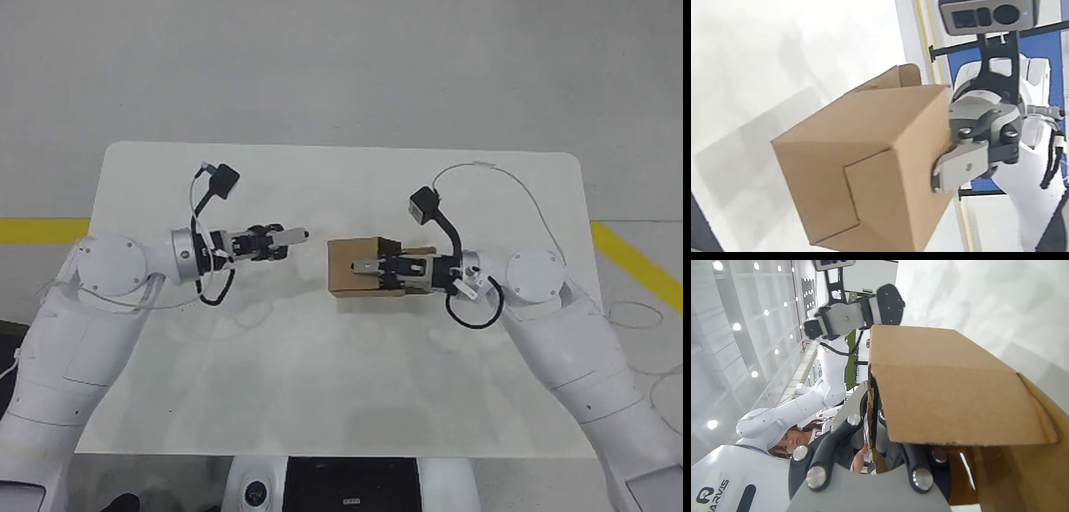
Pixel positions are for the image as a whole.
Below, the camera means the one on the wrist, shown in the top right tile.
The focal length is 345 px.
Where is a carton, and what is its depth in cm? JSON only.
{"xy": [864, 171], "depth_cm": 18.0}
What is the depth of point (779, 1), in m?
0.32
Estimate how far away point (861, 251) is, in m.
0.22
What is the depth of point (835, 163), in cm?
18.5
